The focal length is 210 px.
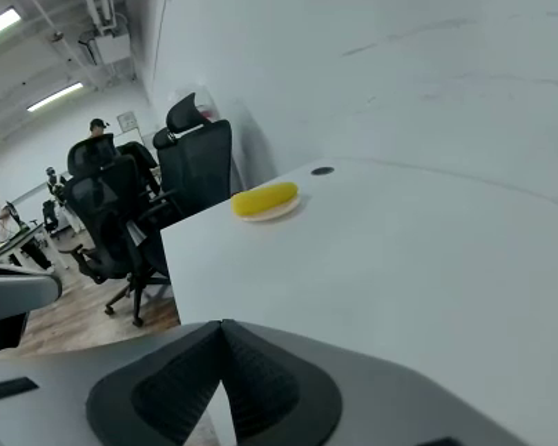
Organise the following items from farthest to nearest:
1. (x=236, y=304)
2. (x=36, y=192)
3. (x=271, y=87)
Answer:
(x=36, y=192) → (x=271, y=87) → (x=236, y=304)

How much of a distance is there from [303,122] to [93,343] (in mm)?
1916

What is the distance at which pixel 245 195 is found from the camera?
1.544 ft

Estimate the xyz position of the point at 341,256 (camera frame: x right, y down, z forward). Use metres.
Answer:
(0.089, 0.046, 0.299)

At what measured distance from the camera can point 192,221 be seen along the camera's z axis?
1.718ft

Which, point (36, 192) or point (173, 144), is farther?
point (36, 192)

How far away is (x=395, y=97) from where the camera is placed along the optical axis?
471 millimetres

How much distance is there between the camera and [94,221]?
85.8cm

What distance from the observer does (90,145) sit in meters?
0.756

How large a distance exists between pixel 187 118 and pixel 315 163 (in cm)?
82.9

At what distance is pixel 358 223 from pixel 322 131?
1.608 ft

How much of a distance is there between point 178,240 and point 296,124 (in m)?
0.658

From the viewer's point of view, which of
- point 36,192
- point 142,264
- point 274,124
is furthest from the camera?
point 36,192

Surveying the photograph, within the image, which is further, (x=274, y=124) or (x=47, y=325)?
(x=47, y=325)

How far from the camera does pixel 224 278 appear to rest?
29.8 centimetres

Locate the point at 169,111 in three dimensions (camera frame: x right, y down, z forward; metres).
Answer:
(-0.669, -0.732, 1.108)

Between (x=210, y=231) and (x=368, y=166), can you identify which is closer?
(x=210, y=231)

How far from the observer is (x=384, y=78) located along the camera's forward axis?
1.523 ft

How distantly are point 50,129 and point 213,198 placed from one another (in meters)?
5.124

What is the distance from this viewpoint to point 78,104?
2.928 m

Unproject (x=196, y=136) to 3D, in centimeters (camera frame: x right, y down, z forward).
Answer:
(-49.5, -55.5, 117.6)

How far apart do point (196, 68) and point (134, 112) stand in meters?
4.044

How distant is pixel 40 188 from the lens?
266.9 cm
